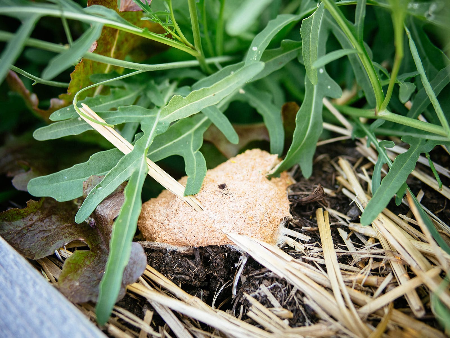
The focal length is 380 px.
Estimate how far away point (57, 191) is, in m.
0.204
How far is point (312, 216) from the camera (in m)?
0.212
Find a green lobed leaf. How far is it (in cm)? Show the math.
Position in the image: (121, 243)
Edge pixels: (101, 324), (145, 150)
Span in pixels = √((145 − 101)² + (324 − 150)²) = 179 px
Physical span ≈ 7.9 cm
Distance = focal length × physical span ÷ span in pixels = 380 × 7.9 ÷ 179 = 16.8 cm
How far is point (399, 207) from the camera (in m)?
0.210
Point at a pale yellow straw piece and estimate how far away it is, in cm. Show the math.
Position in the image: (150, 164)
Edge pixels: (80, 108), (202, 209)
Span in pixels = √((202 − 80)² + (209 − 108)²) = 158 px
Physical span ≈ 8.6 cm
Distance = focal length × physical span ÷ span in pixels = 380 × 8.6 ÷ 158 = 20.7 cm
